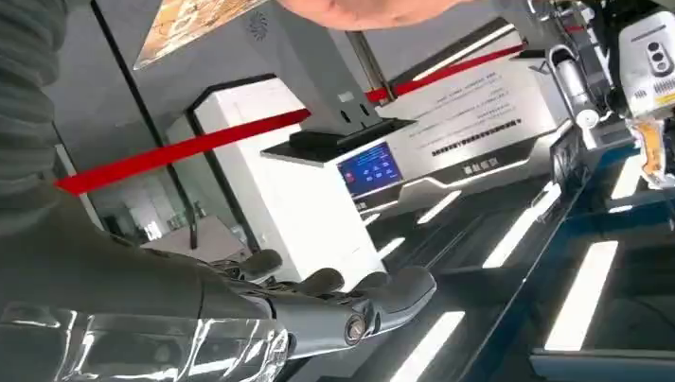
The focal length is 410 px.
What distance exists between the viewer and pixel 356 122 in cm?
145.0

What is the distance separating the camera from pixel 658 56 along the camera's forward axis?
1682 mm

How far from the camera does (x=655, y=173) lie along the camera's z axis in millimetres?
1847

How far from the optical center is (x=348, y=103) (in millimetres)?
1461

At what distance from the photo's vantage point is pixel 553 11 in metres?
2.042

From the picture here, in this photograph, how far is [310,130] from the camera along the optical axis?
1504mm

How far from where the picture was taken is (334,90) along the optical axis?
1.452 metres

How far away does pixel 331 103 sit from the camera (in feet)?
4.663

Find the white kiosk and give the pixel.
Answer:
(299, 199)
